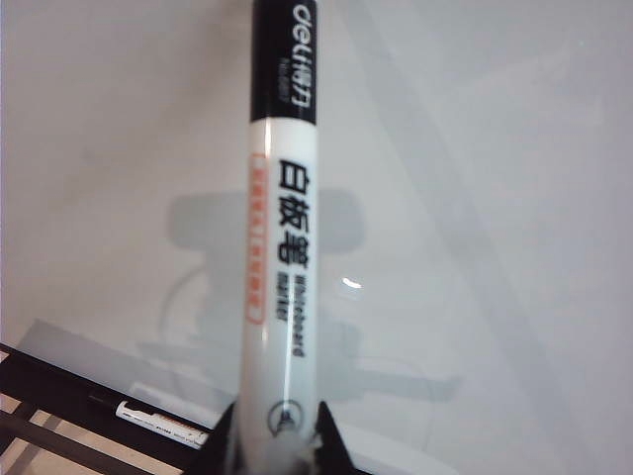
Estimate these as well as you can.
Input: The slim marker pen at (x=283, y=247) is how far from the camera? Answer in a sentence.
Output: I'd say 9.2 cm.
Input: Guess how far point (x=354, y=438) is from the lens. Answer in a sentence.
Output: It's about 30.9 cm away.
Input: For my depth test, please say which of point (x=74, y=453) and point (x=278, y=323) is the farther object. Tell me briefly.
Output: Point (x=74, y=453), I'd say.
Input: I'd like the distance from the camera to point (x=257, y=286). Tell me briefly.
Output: Depth: 9.1 cm.
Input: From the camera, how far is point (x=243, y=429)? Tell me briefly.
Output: Depth: 8.7 cm.
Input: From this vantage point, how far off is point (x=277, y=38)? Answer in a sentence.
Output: The depth is 9.3 cm.
